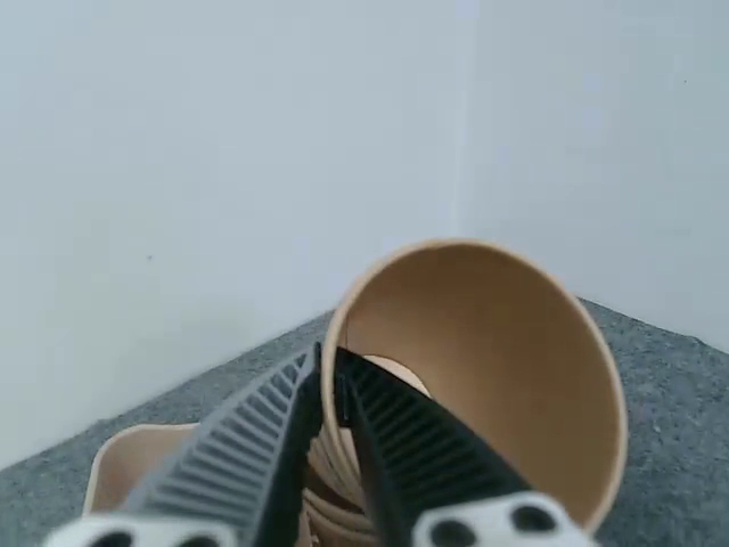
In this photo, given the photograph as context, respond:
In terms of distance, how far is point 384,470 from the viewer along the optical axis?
0.291 ft

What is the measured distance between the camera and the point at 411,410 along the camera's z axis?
0.104 meters

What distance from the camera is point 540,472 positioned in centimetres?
14.5

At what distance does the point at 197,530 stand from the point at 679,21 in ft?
1.901

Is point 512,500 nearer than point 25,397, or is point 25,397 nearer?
point 512,500

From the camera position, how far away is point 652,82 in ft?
1.659

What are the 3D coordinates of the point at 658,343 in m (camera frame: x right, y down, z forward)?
(0.312, 0.073, 0.543)

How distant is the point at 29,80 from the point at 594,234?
1.811 ft

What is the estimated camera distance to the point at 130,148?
376 mm

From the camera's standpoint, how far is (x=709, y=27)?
462 millimetres

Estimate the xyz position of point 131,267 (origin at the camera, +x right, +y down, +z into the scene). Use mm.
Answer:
(-181, -6, 406)

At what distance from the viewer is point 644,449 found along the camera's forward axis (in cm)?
41.2

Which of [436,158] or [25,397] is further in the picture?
[436,158]

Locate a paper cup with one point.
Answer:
(501, 376)

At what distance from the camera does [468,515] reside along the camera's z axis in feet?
0.244

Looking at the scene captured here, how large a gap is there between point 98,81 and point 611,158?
49.0 cm

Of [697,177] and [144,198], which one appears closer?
[144,198]

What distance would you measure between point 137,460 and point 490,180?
55.4cm
